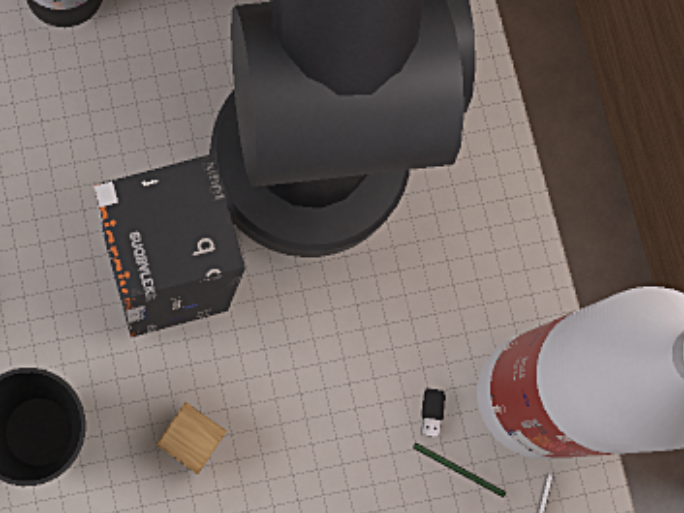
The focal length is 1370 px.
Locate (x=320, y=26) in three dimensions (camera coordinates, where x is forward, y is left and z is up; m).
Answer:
(0.727, 0.011, 0.122)

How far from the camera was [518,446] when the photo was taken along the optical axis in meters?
0.961

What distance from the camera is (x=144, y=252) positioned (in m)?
0.779

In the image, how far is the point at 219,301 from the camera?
907 millimetres

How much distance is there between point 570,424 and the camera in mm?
815

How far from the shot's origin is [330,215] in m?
0.967

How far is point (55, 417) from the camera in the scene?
0.949 m

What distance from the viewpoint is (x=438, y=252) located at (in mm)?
1009

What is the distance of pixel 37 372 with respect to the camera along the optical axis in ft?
2.837

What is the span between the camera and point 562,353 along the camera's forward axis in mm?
795
